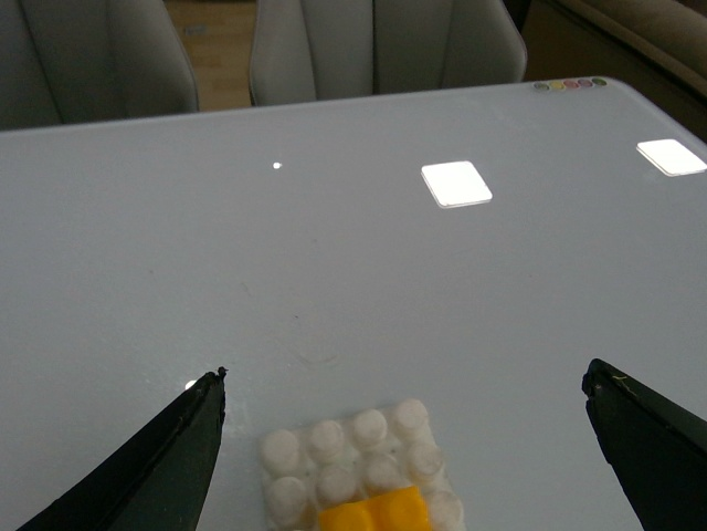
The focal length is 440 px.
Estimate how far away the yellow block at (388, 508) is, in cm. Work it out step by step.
True span ≈ 5.7 cm
Edge pixels: (328, 508), (426, 508)
Span in the image = 426 − 328 = 98 px
Distance from the camera = focal length × true span ÷ span in the image = 440 × 5.7 ÷ 98 = 25.6 cm
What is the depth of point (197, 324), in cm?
39.6
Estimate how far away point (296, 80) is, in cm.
75.0
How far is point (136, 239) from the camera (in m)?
0.46
